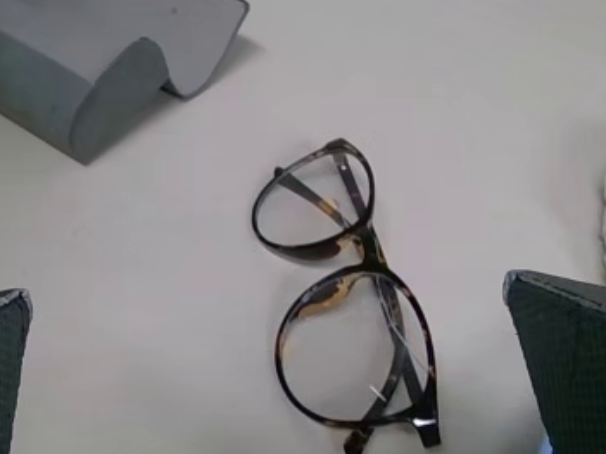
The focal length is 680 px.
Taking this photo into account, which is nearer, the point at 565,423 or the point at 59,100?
the point at 565,423

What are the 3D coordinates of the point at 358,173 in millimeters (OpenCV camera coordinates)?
(22, -22, 297)

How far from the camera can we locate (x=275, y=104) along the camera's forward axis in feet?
1.06

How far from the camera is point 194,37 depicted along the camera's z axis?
0.34m

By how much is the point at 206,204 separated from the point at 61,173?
5.9 centimetres

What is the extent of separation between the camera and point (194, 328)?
0.22 m

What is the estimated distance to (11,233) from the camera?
235 mm

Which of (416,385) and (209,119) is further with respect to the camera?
(209,119)

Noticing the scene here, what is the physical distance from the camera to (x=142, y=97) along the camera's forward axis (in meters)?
0.28

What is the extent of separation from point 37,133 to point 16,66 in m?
0.03

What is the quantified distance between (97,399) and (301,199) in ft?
0.39

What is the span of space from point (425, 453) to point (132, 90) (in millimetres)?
174

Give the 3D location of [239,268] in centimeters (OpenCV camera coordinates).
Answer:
(-2.3, 1.5, 24.5)

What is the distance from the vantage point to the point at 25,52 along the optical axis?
0.25 m

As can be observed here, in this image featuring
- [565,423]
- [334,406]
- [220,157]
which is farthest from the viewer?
[220,157]

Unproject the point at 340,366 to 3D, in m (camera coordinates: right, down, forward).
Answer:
(0.012, 0.045, 0.223)

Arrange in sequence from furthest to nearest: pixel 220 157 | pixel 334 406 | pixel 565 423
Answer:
pixel 220 157 → pixel 334 406 → pixel 565 423

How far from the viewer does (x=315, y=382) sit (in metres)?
0.22

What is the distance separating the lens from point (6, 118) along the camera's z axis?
280mm

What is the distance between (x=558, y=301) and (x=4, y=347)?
0.07 metres

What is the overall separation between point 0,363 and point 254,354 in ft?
0.46

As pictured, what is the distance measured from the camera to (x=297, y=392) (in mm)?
212
